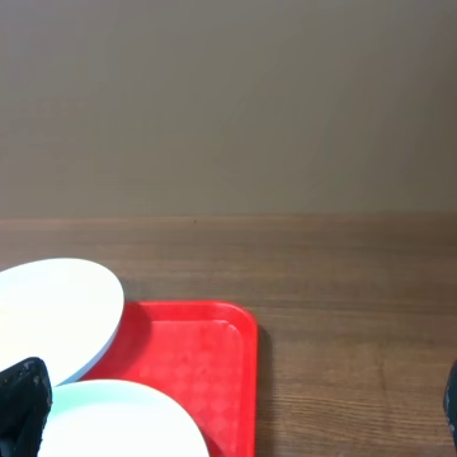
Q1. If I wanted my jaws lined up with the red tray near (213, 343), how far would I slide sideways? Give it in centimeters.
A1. About 3.2 centimeters to the left.

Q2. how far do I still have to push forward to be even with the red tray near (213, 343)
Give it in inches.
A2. Roughly 8.6 inches ahead of the tips.

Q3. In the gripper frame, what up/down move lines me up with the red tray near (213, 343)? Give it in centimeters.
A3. It's 17.6 centimeters down in the gripper's frame.

